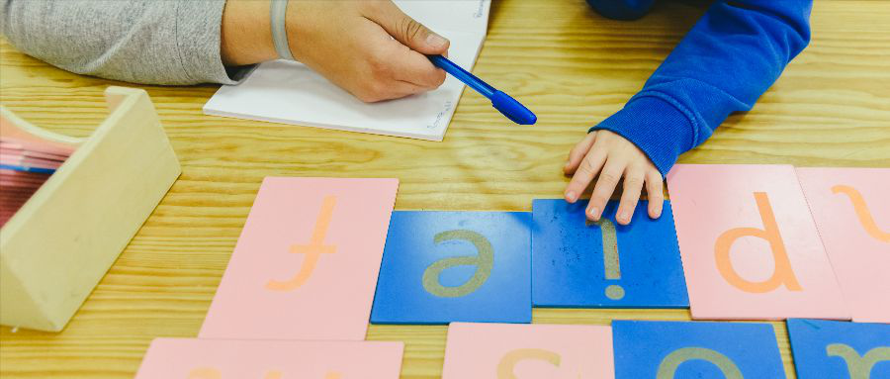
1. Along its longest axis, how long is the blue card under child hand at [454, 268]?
~0.117 m
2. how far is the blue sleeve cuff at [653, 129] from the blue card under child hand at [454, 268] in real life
~0.222 m
